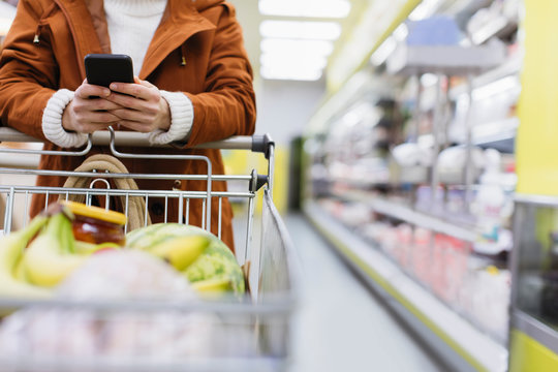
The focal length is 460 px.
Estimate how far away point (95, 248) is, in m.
0.582
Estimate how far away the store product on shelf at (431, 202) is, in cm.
375.8
